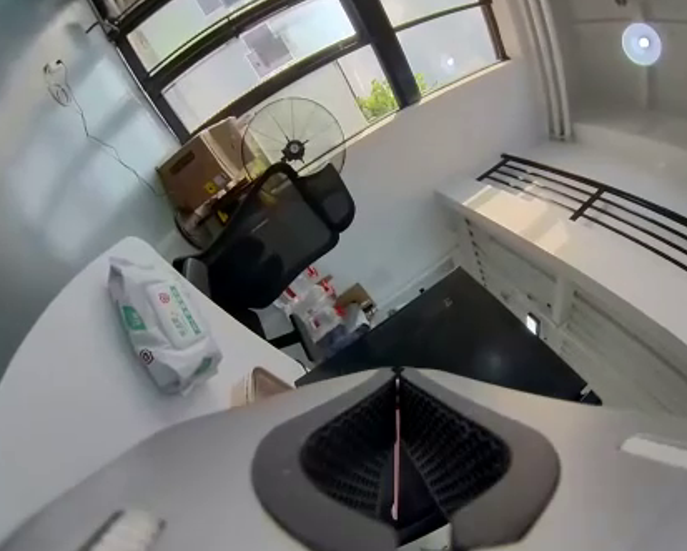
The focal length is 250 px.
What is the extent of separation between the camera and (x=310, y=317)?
8.570 feet

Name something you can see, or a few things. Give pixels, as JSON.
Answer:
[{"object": "stick", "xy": [398, 430]}]

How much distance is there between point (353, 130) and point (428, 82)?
1181mm

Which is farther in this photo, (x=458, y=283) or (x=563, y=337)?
(x=563, y=337)

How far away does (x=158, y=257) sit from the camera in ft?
1.393

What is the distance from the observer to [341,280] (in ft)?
11.235

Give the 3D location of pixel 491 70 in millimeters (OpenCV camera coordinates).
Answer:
(1821, -2655, 2236)

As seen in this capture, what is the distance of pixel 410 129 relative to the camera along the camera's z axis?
2.547 meters

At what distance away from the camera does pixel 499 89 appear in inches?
94.02

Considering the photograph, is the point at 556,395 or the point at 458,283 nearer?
the point at 556,395

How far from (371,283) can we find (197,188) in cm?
245.9

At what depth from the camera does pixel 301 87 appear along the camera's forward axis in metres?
2.329

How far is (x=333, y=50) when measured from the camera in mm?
2149

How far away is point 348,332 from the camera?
2.892 m

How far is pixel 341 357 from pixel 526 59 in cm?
436.5

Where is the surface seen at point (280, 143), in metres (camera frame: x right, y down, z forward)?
(-0.573, -1.103, 1.986)

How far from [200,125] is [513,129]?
4075 millimetres
